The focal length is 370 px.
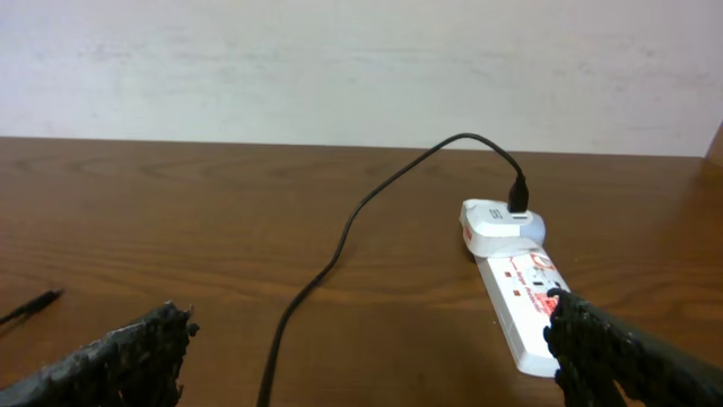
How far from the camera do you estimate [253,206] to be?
1.484ft

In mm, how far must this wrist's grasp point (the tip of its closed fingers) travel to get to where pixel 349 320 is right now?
219

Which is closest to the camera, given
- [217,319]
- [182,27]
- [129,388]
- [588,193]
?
[129,388]

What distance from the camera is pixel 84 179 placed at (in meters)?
0.511

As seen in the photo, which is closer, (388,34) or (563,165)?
(388,34)

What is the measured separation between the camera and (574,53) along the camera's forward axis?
1.792 ft

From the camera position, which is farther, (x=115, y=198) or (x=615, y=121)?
(x=615, y=121)

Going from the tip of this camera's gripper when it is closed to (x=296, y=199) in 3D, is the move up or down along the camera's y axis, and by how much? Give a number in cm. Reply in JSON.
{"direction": "up", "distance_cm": 3.8}

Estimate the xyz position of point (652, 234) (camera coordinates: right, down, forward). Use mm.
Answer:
(340, 38, 419)

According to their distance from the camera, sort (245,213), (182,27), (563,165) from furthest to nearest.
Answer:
(563,165), (182,27), (245,213)

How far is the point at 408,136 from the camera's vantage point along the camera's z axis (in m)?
0.613

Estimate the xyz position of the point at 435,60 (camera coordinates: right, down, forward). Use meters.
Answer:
(0.117, -0.213, 0.551)

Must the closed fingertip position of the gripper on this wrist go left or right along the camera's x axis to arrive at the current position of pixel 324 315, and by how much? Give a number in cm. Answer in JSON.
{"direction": "left", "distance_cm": 2.8}

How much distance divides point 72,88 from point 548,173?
2.473ft

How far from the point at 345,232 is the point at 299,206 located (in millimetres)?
93

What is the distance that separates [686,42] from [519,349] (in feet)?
1.858

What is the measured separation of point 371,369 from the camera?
0.267 m

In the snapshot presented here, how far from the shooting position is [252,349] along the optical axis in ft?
0.918

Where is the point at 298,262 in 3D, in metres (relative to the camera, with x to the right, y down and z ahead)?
(-0.059, 0.061, 0.365)

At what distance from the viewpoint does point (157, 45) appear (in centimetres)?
54.4

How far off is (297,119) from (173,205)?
240 mm

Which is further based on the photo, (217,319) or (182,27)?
(182,27)

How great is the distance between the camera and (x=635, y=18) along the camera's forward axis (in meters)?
0.522

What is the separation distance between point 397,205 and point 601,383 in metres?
0.375

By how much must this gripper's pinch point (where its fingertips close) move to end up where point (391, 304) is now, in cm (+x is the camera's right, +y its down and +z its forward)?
(2.9, 5.5, 22.4)

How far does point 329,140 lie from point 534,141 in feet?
1.140

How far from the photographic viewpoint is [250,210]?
1.460 feet
